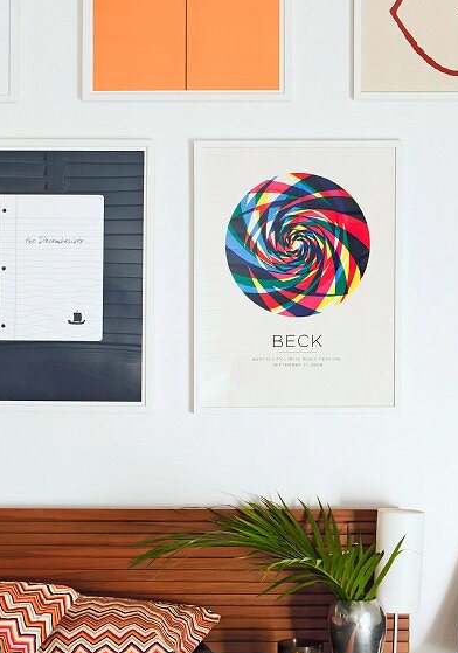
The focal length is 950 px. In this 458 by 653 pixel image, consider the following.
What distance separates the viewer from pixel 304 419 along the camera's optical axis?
8.71 feet

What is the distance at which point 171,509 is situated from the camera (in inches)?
103

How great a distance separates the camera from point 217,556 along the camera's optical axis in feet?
8.46

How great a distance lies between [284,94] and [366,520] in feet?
3.94

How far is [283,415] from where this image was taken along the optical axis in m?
2.65

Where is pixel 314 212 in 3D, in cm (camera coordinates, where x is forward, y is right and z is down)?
(266, 24, -32)

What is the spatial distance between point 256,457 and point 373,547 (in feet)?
1.32

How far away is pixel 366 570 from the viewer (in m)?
2.41

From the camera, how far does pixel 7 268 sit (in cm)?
265

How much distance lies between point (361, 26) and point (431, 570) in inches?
60.4

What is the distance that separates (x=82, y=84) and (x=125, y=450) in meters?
1.03

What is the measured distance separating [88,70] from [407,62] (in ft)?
2.91

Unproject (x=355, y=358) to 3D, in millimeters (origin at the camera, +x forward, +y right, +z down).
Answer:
(2649, 352, 89)

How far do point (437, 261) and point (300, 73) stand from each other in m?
0.65

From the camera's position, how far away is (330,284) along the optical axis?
8.71ft

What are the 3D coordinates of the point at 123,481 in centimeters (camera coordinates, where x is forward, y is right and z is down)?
(265, -30, 44)

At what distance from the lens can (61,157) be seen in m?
2.66

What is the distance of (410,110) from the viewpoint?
8.84ft
